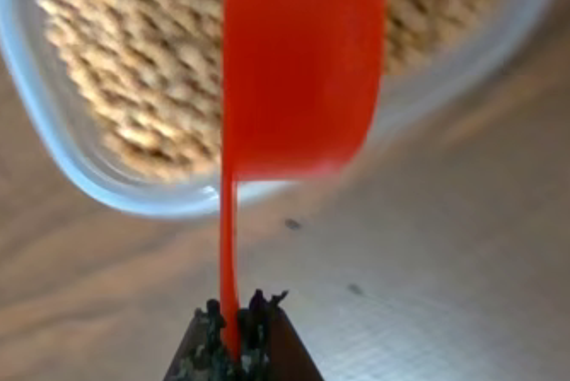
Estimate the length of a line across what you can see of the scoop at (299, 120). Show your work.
Physical size ≈ 2.8 cm
Edges: (223, 119), (368, 121)
Size in the image = √((368 − 223)² + (121 − 119)²) = 145 px
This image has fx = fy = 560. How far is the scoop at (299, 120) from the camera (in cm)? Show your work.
Distance from the camera = focal length × physical size ÷ size in the image = 560 × 2.8 ÷ 145 = 10.8 cm
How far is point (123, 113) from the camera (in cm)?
18.5
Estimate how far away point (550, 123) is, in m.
0.20
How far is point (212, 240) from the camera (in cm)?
23.7
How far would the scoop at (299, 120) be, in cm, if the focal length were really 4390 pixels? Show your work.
Distance from the camera = focal length × physical size ÷ size in the image = 4390 × 2.8 ÷ 145 = 84.8 cm
